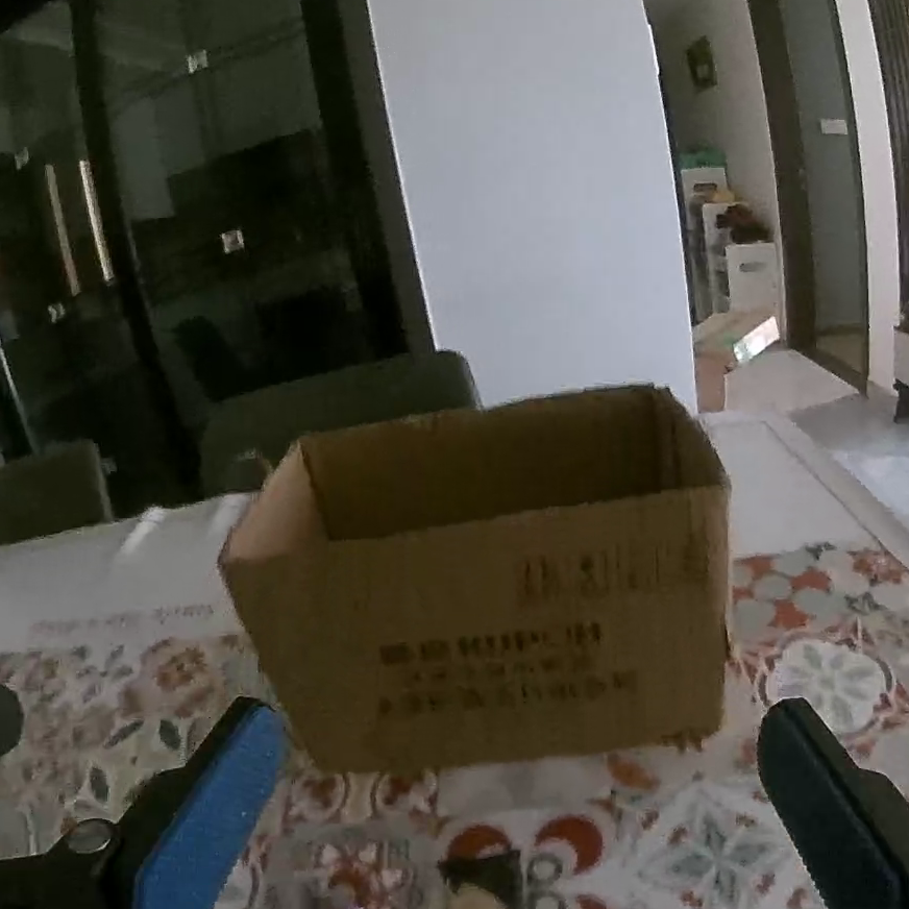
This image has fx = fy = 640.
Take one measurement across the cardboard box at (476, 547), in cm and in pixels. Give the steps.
True size ≈ 20.3 cm
Edge pixels: (456, 412), (509, 760)
Apparent size = sqrt((509 - 456)^2 + (760 - 412)^2) = 352 px
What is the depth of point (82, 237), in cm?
131.7
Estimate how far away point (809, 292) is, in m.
3.146
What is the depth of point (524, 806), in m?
0.303
